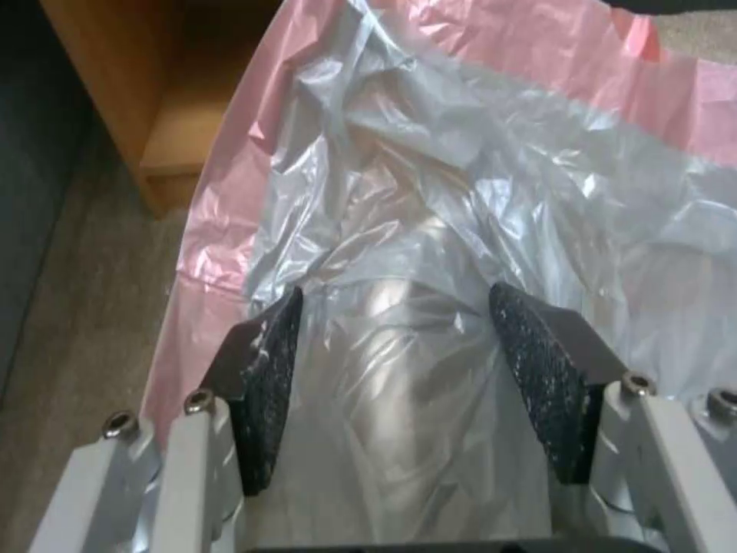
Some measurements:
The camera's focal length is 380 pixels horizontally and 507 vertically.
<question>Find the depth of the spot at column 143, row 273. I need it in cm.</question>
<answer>Roughly 45.8 cm.</answer>
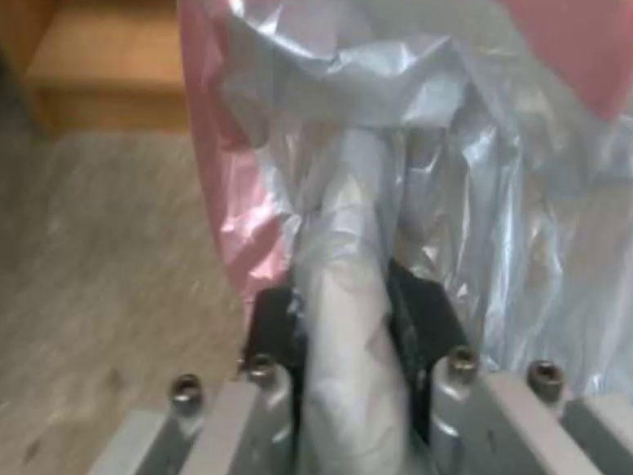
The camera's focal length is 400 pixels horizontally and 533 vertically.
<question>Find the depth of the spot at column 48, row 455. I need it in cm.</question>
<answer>Roughly 31.9 cm.</answer>
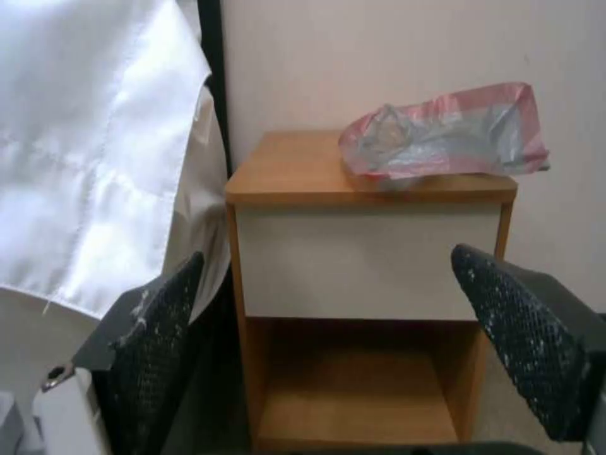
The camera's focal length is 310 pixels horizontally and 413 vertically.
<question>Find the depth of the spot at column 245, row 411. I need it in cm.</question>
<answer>Roughly 70.6 cm.</answer>
